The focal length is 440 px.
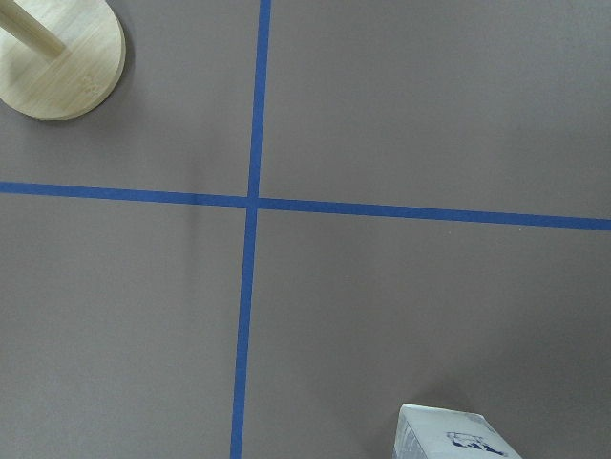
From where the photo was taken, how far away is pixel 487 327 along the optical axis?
0.40 meters

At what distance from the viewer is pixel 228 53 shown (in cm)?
40.6

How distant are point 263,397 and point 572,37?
0.43 meters

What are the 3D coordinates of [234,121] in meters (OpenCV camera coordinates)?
(-0.065, -0.100, 0.404)

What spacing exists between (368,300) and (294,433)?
0.14 meters

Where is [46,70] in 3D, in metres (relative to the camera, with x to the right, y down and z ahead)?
(-0.231, -0.144, 0.394)

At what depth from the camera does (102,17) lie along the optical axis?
0.40 meters

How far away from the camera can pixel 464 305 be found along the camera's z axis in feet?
1.31

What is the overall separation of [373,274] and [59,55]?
34.2cm

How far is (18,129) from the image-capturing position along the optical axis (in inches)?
16.00

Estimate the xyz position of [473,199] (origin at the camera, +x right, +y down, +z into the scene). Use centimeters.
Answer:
(15.1, -3.0, 40.1)

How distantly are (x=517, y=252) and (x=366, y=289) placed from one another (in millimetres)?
140

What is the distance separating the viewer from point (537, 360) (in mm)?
396

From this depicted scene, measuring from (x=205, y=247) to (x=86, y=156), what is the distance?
0.14 meters

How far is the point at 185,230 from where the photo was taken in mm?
402

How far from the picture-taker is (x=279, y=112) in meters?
0.40

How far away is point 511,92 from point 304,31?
19.7 cm

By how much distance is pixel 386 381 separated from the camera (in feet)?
1.30
